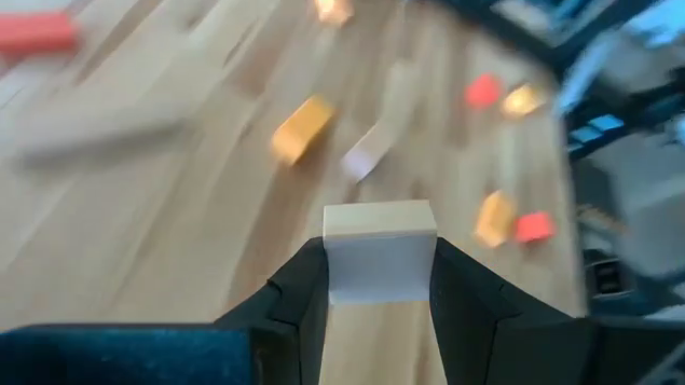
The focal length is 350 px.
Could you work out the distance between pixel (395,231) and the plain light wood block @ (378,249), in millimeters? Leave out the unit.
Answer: 7
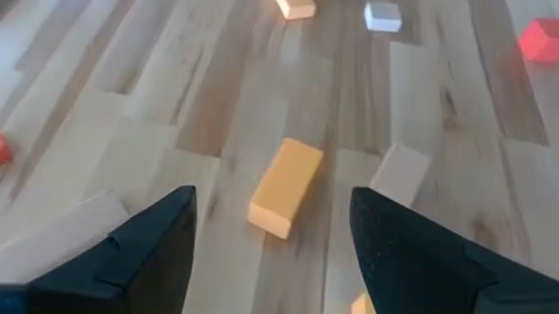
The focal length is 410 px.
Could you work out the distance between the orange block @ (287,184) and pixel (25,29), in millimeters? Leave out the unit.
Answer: 306
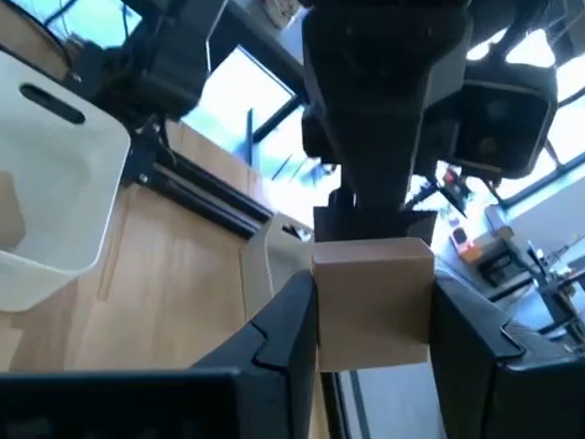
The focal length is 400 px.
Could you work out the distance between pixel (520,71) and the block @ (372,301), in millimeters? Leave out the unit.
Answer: 155
